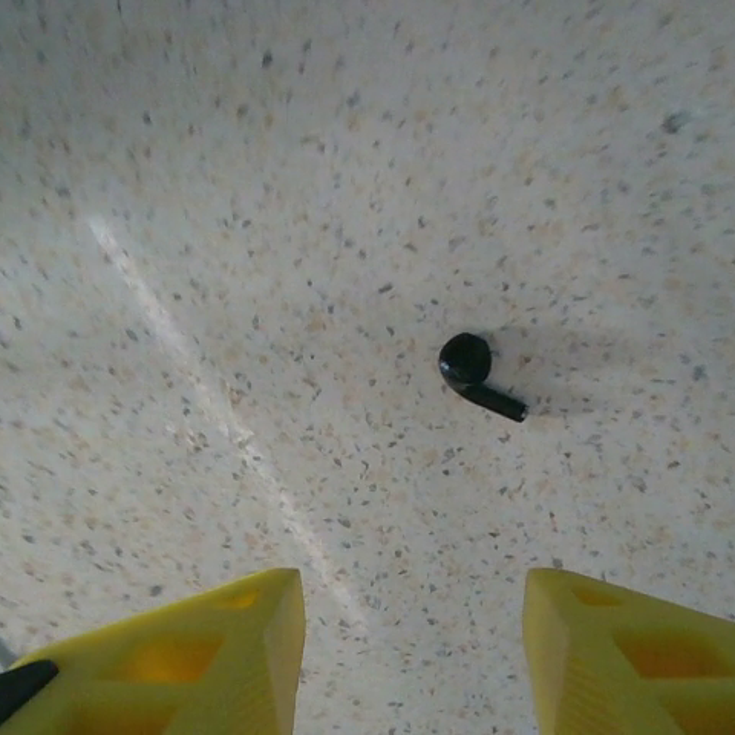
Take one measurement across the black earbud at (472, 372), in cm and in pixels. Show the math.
Real size ≈ 2.7 cm
Endpoints: (451, 338), (497, 412)
Size in pixels = sqrt((497 - 451)^2 + (412 - 338)^2) = 87 px
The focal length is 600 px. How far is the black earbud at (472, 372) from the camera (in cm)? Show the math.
Distance = focal length * real size / size in pixels = 600 * 2.7 / 87 = 18.6 cm
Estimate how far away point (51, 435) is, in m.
0.199
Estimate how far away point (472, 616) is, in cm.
20.0
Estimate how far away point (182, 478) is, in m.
0.198
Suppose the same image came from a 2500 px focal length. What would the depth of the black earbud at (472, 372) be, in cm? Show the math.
Distance = focal length * real size / size in pixels = 2500 * 2.7 / 87 = 77.6 cm
